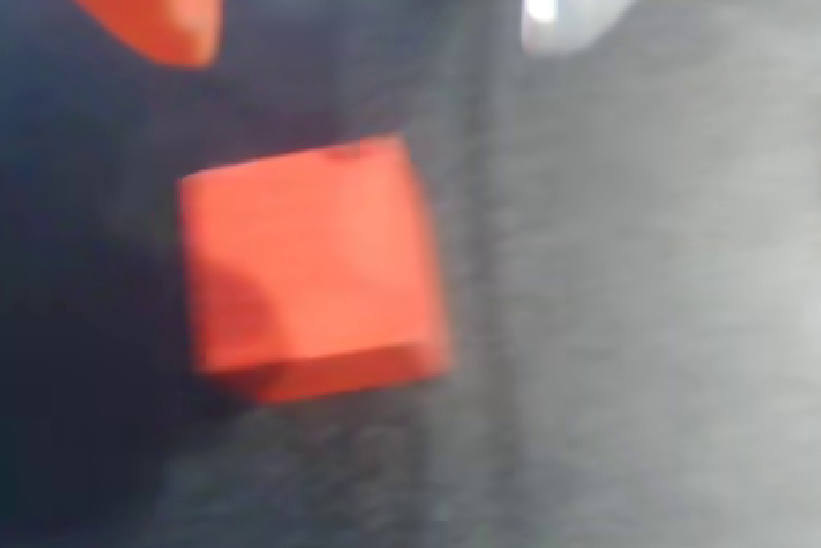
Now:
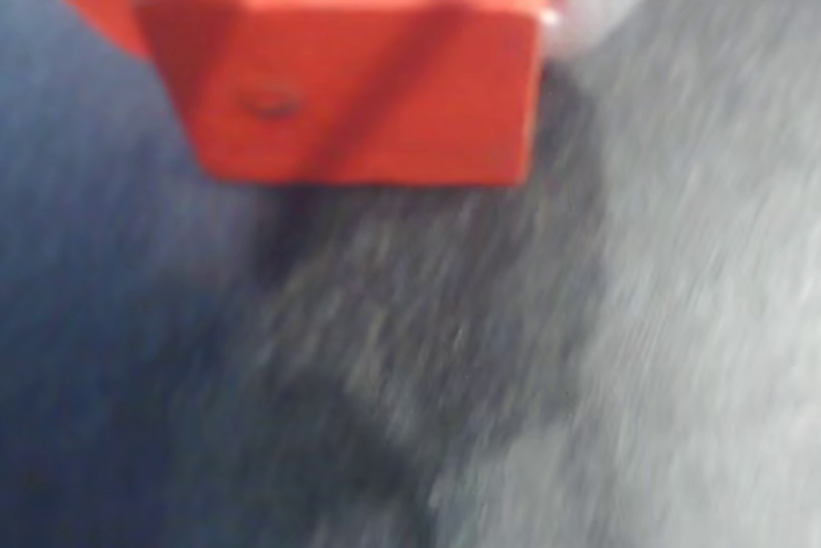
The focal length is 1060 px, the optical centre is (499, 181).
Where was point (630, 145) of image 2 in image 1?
[538, 328]
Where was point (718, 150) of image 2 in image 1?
[588, 329]
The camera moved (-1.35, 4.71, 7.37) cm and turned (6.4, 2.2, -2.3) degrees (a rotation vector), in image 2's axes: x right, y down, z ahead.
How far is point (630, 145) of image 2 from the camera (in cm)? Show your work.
Same point in image 1: (538, 328)
Lens distortion: small
Corrected for the turn = (538, 328) rotated by (-6.4, -2.2, 2.3) degrees = (489, 452)
Shift in y = 452 − 145 = 307 px
Pixels from centre = 452 − 181 = 271 px
Depth = (focal length × move down − pixels from centre × move ahead) / shift = (1060 × 4.71 − 271 × 7.37) / 307 = (4992.6 − 1997.27) / 307 = 2995.33 / 307 = 9.8 cm
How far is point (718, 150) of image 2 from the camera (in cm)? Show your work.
Same point in image 1: (588, 329)
Lens distortion: small
Corrected for the turn = (588, 329) rotated by (-6.4, -2.2, 2.3) degrees = (540, 454)
Shift in y = 454 − 150 = 304 px
Pixels from centre = 454 − 181 = 273 px
Depth = (focal length × move down − pixels from centre × move ahead) / shift = (1060 × 4.71 − 273 × 7.37) / 304 = (4992.6 − 2012.01) / 304 = 2980.59 / 304 = 9.8 cm
